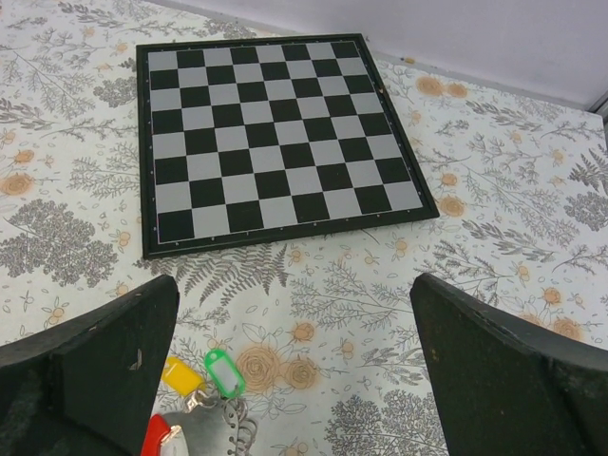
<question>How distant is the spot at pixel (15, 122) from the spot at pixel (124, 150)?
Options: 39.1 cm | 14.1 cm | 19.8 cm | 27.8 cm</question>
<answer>14.1 cm</answer>
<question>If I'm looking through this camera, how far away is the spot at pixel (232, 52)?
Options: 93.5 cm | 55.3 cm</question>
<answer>55.3 cm</answer>
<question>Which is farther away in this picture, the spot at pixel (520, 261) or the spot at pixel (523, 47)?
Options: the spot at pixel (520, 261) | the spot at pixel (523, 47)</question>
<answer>the spot at pixel (523, 47)</answer>
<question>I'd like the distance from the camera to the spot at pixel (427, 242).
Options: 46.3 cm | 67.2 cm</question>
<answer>46.3 cm</answer>
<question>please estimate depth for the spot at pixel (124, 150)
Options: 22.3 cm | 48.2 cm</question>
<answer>48.2 cm</answer>
